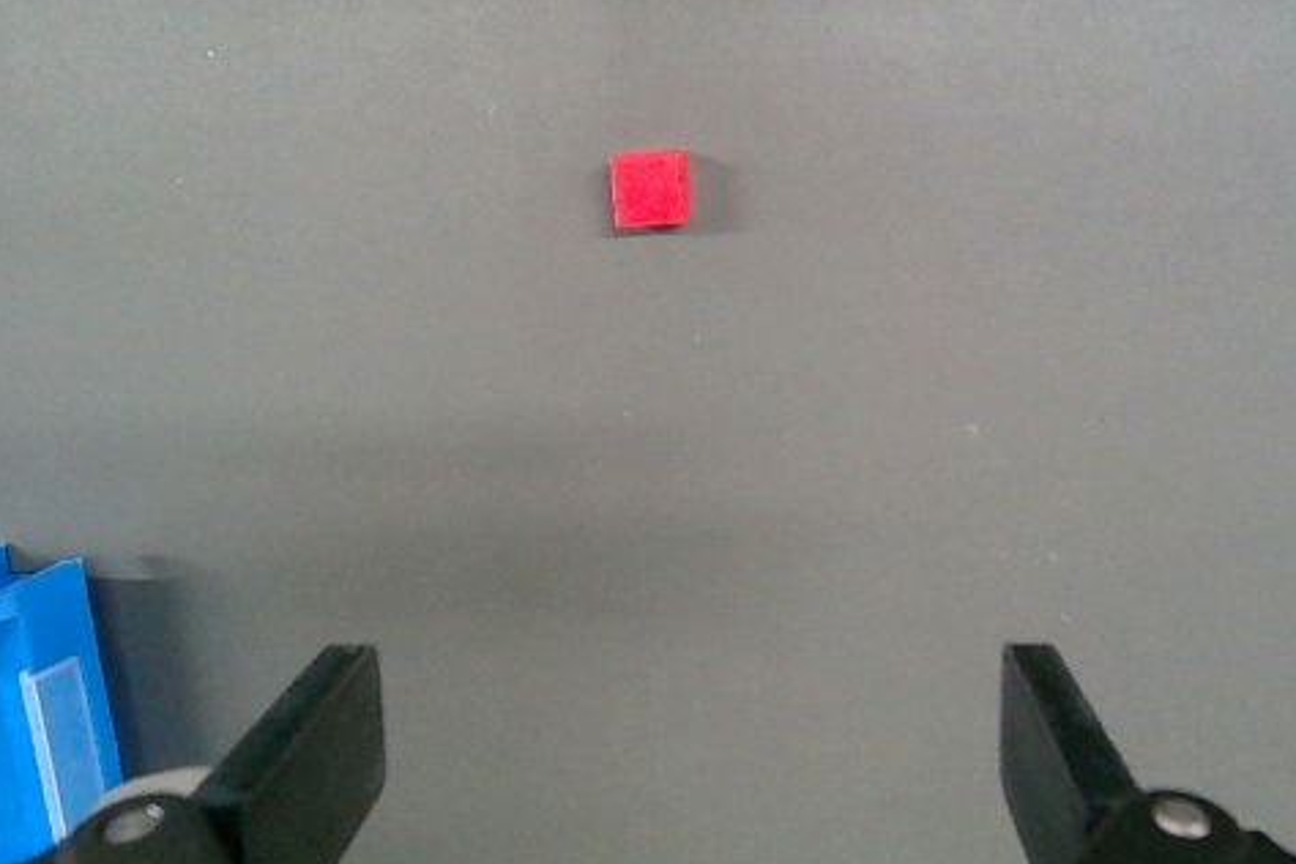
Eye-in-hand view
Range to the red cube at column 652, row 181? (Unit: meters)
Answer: 0.540 meters
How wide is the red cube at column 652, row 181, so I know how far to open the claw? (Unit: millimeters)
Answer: 41 millimeters
